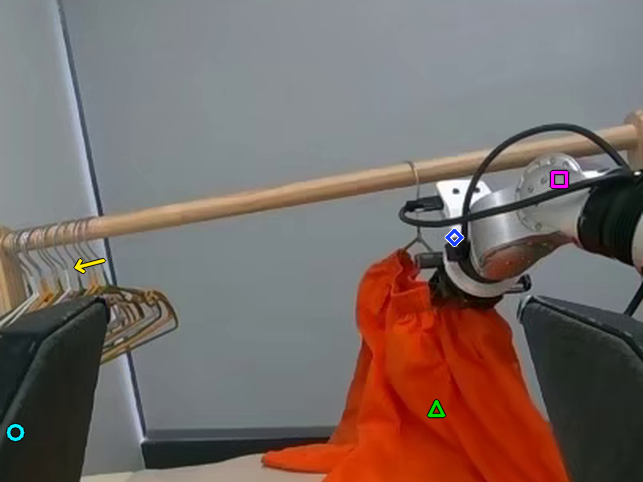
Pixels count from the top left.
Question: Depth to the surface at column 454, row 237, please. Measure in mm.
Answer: Around 552 mm.

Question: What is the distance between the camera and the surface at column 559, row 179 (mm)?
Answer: The depth is 472 mm.

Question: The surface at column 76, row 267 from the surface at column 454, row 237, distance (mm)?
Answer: They're about 457 mm apart.

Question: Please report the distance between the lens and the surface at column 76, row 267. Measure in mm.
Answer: 743 mm from the camera.

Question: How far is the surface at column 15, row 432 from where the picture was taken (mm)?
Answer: Estimated at 63 mm.

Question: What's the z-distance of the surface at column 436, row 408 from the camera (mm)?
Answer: It's roughly 619 mm from the lens.

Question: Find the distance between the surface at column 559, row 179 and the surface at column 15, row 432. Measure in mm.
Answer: I get 462 mm.

